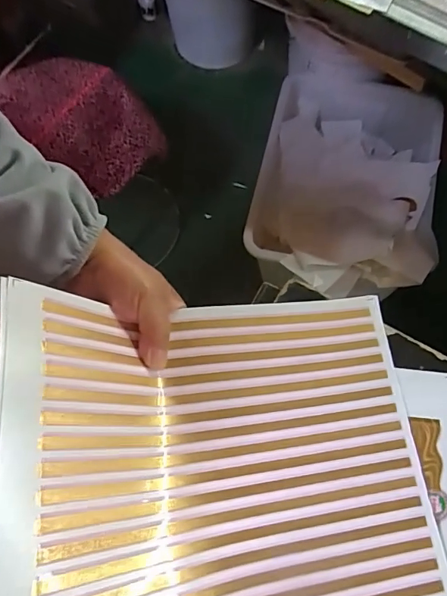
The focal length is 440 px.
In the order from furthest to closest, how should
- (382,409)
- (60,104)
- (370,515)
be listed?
(60,104), (382,409), (370,515)

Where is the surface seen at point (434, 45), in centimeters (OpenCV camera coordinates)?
(33.8, -39.9, 68.3)

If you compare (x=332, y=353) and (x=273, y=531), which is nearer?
(x=273, y=531)

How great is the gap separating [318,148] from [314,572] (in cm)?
106.6

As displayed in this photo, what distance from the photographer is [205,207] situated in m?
1.416

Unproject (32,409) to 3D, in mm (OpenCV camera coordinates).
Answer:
(-113, 68, 272)

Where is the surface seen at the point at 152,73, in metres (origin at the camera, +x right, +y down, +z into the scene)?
(-0.234, -0.771, 1.591)

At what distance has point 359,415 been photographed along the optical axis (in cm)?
35.8

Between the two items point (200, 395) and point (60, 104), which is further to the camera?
point (60, 104)

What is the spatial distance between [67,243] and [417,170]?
0.974 metres

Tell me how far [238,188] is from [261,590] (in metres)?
1.237

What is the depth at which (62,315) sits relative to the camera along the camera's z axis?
31.4cm

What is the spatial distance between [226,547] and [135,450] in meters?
0.097

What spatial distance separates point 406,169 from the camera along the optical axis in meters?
1.079

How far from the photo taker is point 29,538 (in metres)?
0.244

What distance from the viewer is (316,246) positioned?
1.030 metres

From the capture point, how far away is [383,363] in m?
0.375

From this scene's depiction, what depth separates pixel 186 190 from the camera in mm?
1458

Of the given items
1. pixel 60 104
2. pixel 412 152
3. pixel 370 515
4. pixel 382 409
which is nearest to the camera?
pixel 370 515

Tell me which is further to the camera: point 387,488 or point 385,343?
point 385,343

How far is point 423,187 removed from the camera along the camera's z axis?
102.3 centimetres

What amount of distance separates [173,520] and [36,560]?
0.092 metres

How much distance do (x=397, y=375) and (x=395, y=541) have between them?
0.439ft
